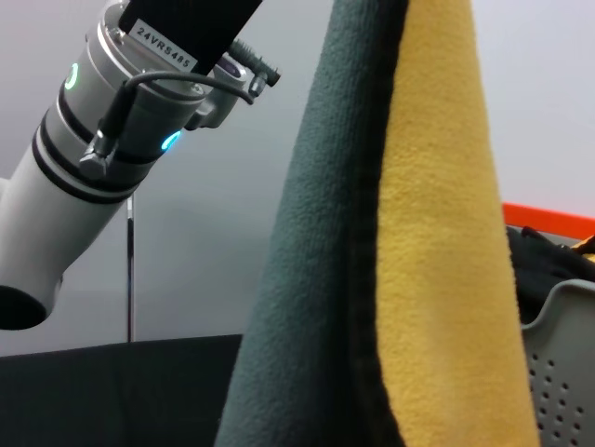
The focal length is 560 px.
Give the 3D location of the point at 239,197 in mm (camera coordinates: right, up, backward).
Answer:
(-74, 31, -646)

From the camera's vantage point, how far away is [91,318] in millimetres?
620

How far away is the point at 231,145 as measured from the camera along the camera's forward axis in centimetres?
63.1

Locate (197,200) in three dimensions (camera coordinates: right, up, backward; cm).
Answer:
(-11.9, 2.7, -63.1)

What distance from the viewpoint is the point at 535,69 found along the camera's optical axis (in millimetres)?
612

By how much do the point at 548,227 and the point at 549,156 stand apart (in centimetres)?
7.6

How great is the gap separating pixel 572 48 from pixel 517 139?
0.346ft

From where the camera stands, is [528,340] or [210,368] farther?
[210,368]

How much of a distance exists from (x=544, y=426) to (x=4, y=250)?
1.086 feet

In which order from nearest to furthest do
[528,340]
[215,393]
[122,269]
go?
[528,340] < [215,393] < [122,269]

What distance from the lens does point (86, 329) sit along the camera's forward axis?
62.0 cm

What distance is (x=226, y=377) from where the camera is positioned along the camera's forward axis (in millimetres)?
563

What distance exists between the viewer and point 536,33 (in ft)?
1.999

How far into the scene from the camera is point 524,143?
625 mm

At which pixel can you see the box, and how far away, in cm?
(561, 372), 31.6 cm

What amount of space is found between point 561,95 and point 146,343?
1.686ft

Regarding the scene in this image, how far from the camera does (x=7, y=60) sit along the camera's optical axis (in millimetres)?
544

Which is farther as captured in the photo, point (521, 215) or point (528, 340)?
point (521, 215)
